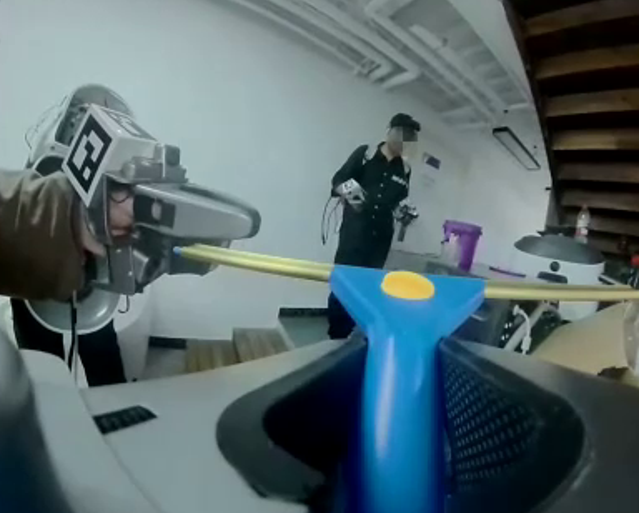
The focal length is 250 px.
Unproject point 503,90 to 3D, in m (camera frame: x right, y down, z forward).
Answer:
(1.770, -1.687, 1.731)

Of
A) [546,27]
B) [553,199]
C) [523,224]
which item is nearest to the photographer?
[546,27]

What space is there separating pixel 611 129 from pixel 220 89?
9.056 ft

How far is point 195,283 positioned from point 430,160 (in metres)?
2.54

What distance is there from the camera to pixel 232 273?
1989 millimetres

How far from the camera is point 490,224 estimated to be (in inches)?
126.04

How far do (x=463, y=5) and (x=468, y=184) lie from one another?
2.32 meters

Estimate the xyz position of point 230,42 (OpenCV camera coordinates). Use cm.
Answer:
(-77.2, -149.8, 152.0)

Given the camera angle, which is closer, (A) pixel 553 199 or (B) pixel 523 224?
(A) pixel 553 199

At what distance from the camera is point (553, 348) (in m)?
0.44

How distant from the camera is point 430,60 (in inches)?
57.07

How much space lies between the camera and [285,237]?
2081 mm

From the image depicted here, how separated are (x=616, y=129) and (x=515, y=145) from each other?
1553 millimetres

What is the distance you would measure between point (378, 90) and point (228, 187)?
1.60m

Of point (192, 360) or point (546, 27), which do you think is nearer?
point (546, 27)

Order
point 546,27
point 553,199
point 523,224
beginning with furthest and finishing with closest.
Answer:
1. point 523,224
2. point 553,199
3. point 546,27

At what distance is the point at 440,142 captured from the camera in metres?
2.47

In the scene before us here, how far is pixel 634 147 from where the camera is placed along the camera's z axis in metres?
0.65

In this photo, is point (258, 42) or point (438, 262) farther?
point (258, 42)

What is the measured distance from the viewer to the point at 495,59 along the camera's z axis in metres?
1.39

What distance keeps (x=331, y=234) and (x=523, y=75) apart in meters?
2.11

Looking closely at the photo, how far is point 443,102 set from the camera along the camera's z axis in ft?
7.34

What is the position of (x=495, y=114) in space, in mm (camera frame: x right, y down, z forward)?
(1679, -1422, 1826)
